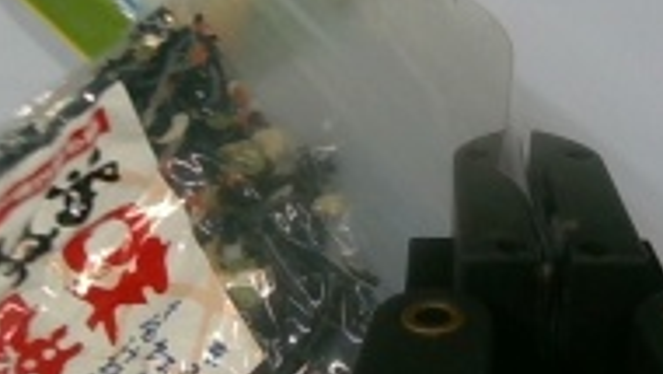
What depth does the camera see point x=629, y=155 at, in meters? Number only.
0.242

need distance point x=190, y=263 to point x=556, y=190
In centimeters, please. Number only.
10.3

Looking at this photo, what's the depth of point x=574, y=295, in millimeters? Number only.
74

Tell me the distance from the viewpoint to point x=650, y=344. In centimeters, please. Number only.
6.5

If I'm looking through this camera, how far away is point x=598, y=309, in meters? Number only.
0.074

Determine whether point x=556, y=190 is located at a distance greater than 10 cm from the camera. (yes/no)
No.

